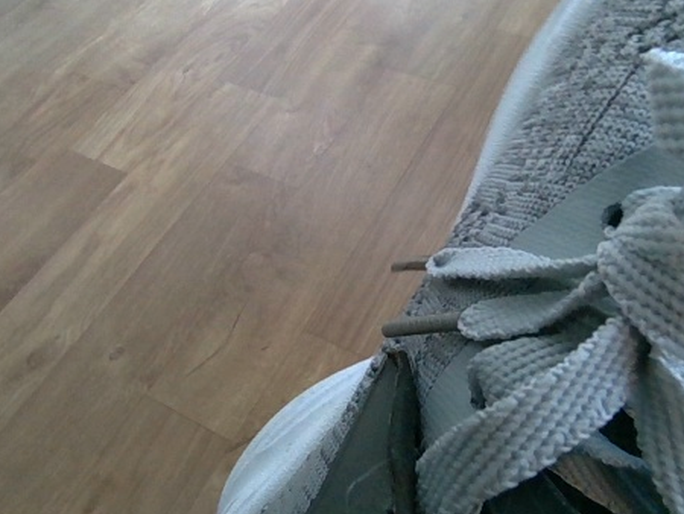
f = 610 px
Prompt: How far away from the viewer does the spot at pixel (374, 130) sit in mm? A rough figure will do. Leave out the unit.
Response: 775

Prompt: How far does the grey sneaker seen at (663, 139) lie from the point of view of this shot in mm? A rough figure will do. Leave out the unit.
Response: 63

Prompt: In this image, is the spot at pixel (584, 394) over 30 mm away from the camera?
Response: Yes

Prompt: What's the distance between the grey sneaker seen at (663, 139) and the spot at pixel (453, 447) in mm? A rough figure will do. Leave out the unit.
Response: 41

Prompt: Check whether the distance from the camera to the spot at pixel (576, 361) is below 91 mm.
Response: Yes

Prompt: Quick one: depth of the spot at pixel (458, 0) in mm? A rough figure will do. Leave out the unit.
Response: 897

